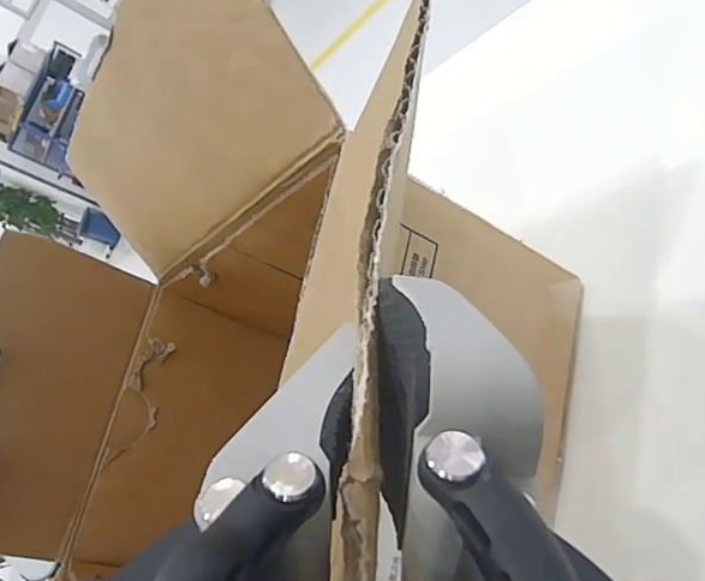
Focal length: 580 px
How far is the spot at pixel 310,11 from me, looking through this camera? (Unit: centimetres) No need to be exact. 368 centimetres
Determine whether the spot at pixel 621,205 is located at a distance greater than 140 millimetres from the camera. Yes
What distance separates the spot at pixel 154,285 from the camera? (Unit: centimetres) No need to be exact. 50 centimetres
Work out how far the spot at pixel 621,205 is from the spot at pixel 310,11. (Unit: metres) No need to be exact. 3.80 metres
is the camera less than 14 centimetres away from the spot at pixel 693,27 No
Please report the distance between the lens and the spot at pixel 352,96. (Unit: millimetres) 2573 millimetres
